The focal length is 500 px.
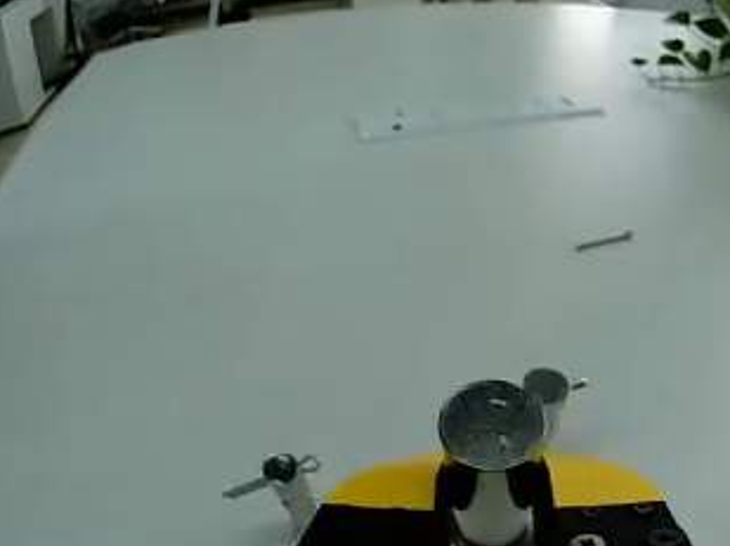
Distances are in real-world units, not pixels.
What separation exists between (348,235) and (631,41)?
2.617 ft

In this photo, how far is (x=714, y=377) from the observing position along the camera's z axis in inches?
9.59

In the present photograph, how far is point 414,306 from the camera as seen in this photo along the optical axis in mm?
314

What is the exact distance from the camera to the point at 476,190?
0.406 meters

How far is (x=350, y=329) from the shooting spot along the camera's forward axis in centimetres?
30.2

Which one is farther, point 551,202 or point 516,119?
point 516,119

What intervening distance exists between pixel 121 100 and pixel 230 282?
0.462 meters

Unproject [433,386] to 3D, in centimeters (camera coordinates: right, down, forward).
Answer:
(3.6, 6.2, 26.7)

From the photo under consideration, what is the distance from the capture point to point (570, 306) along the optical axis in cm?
30.2

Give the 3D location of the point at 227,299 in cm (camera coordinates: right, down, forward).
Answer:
(-9.3, 1.8, 32.7)

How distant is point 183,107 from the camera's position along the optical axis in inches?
22.85

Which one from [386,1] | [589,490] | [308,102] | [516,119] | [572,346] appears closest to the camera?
[589,490]

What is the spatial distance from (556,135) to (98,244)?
1.494ft

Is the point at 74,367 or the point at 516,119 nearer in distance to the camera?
the point at 74,367

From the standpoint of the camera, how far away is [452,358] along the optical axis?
0.280 metres

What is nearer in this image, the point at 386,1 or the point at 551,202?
the point at 551,202

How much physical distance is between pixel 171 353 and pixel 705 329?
343mm

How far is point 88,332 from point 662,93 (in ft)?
2.403

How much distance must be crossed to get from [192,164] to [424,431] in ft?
1.157

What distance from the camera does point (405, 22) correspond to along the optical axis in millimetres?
841

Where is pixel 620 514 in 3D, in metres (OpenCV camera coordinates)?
(0.044, 0.046, 0.076)

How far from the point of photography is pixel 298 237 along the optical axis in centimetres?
37.2

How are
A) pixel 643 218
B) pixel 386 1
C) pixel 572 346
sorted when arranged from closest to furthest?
pixel 572 346
pixel 643 218
pixel 386 1
